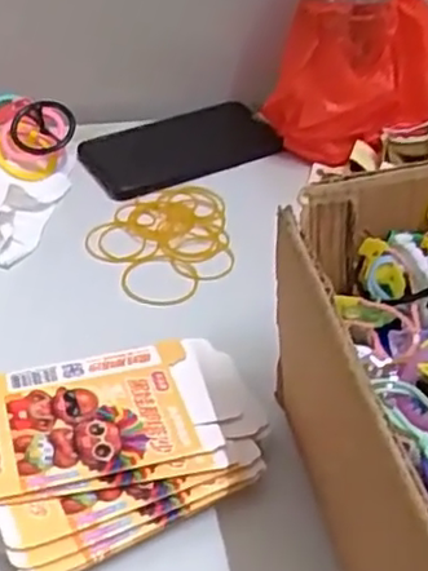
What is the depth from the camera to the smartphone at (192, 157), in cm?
64.8
